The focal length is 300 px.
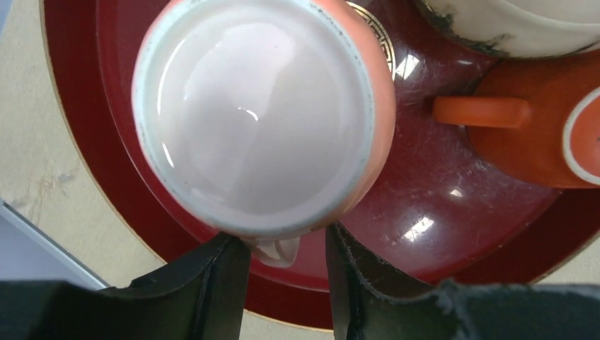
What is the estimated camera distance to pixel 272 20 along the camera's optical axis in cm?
8.4

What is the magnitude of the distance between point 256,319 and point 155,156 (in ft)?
0.563

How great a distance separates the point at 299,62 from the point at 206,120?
34mm

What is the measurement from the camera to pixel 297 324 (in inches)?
7.30

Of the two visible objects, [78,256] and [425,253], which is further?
[78,256]

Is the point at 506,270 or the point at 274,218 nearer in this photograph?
the point at 274,218

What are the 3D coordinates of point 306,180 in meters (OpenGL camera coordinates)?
(0.001, -0.002, -0.094)

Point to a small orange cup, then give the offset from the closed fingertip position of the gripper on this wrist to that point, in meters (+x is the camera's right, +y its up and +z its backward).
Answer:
[541,131], offset (0.096, 0.040, 0.037)

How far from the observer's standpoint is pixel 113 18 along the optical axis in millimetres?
175

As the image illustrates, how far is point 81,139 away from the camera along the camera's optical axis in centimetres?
17.7

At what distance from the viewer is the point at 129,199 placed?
0.635 feet

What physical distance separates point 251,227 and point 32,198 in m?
0.230

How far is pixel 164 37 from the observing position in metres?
0.088

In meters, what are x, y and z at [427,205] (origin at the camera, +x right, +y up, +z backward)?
(0.071, -0.019, -0.175)

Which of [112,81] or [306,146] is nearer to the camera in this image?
[306,146]

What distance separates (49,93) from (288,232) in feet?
0.677

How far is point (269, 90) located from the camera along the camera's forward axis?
0.297 ft

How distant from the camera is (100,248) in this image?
233mm
